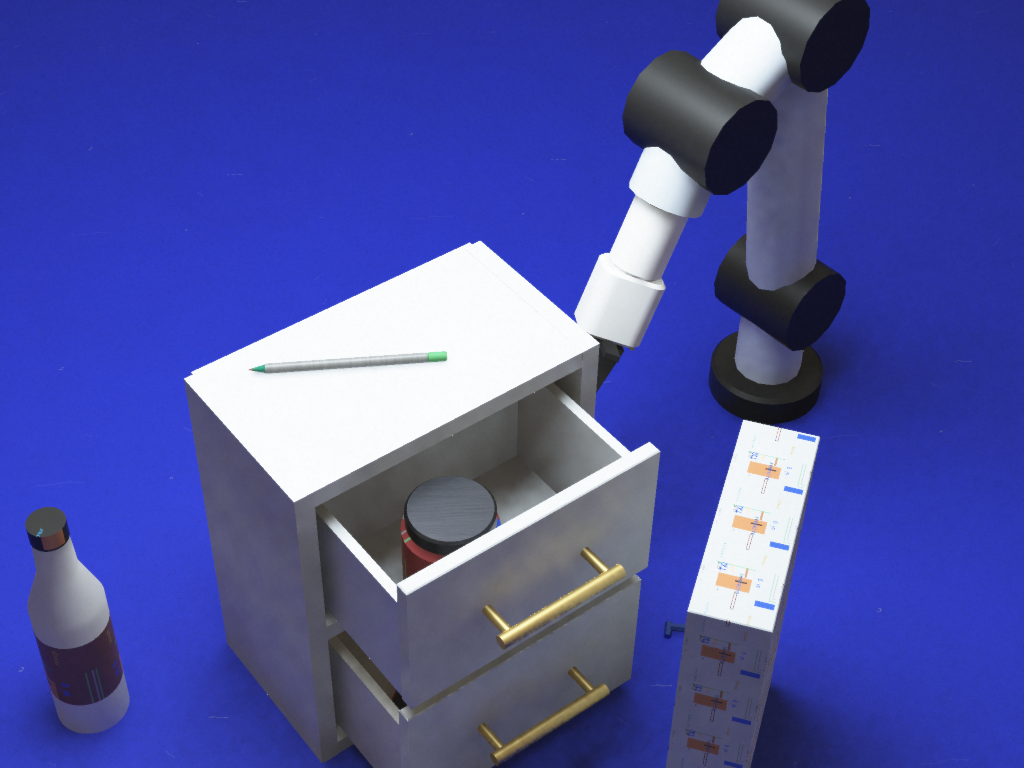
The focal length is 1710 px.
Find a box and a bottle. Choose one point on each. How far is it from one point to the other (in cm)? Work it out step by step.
Box: at (741, 599), depth ≈ 114.2 cm
Bottle: at (73, 630), depth ≈ 132.3 cm
Gap in the image plane ≈ 49.5 cm
Depth gap = 132.3 − 114.2 = 18.1 cm
Total distance = √(gap in the image plane² + depth gap²) = √(49.5² + 18.1²) = 52.7 cm
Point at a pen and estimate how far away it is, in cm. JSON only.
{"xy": [351, 362], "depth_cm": 127.0}
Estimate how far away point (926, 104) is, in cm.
209.0
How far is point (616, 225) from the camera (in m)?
1.910
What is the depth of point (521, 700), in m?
1.344
